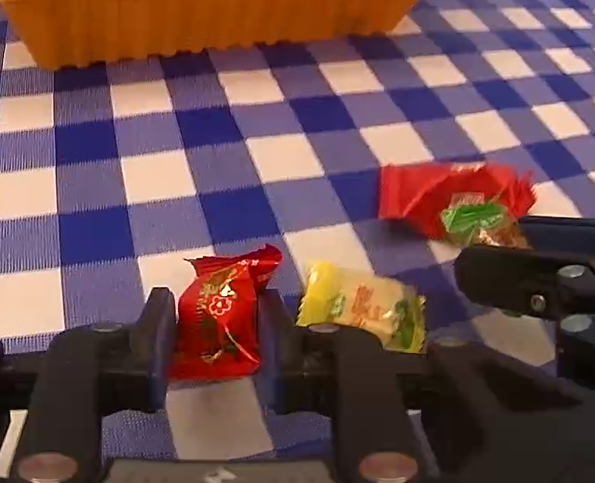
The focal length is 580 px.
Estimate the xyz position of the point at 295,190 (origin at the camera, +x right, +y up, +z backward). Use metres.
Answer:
(-0.001, 0.021, -0.241)

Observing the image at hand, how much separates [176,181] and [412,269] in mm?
102

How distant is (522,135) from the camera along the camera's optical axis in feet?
0.947

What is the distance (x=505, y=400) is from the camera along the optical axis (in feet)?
0.278

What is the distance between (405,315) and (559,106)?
195 mm

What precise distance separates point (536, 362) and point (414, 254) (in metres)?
0.065

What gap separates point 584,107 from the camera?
317mm

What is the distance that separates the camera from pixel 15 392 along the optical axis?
8.6 cm

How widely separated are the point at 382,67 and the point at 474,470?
279 mm

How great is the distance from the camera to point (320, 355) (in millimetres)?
104

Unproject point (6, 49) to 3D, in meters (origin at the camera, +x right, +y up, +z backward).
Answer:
(-0.160, 0.104, -0.279)

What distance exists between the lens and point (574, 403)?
76mm

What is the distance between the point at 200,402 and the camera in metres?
0.175

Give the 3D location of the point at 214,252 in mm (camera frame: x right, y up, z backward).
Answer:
(-31, -4, -214)

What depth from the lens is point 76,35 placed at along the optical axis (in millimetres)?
254

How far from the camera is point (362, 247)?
22.6cm

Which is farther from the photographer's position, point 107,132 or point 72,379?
point 107,132

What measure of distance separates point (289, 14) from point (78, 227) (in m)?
0.163

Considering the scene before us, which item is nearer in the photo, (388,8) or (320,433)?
(320,433)

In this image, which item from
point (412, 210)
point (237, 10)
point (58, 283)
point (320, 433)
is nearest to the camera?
point (320, 433)

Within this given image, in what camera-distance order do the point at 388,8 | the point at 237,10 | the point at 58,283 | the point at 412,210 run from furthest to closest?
the point at 388,8 → the point at 237,10 → the point at 412,210 → the point at 58,283

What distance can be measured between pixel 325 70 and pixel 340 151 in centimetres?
6.5

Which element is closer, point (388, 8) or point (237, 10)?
point (237, 10)
